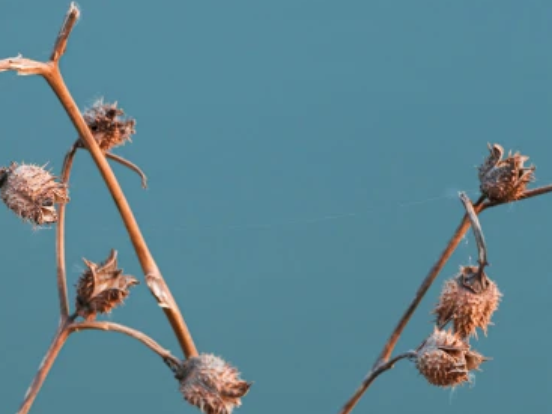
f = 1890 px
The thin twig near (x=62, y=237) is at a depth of 40.8cm.
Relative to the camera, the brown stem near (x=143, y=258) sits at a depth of 40.1cm.
